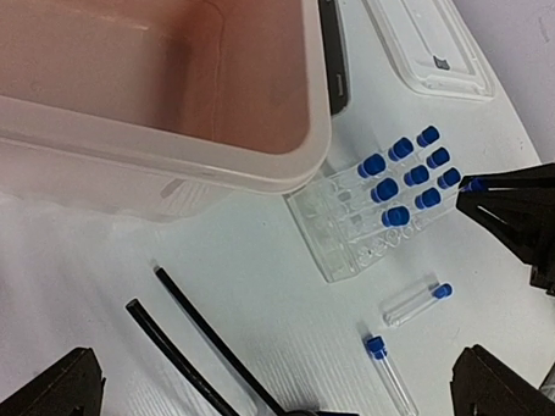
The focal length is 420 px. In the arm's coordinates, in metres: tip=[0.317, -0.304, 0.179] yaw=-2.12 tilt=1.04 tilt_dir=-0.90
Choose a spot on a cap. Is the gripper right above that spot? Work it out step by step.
Cap: at (429, 134)
Going straight down, the gripper lands at: (184, 372)
Offset right in the picture ≈ 0.184 m
Offset up in the picture ≈ 0.173 m
Picture right, in the arm's axes = (cos(yaw), sin(yaw)) = (cos(-2.12), sin(-2.12)) = (-0.522, -0.853)
Picture up, in the arm's axes = (-sin(yaw), cos(yaw)) = (0.853, -0.522)
Move = offset right × picture right + offset up × picture up = 0.184 × (-0.522, -0.853) + 0.173 × (0.853, -0.522) = (0.052, -0.247) m
New position = tip + move = (0.317, -0.304) + (0.052, -0.247) = (0.369, -0.551) m
Distance to move = √(0.052² + (-0.247)²) = 0.252 m
Lined up (within 0.02 m)? 0.252 ≥ 0.02, so no
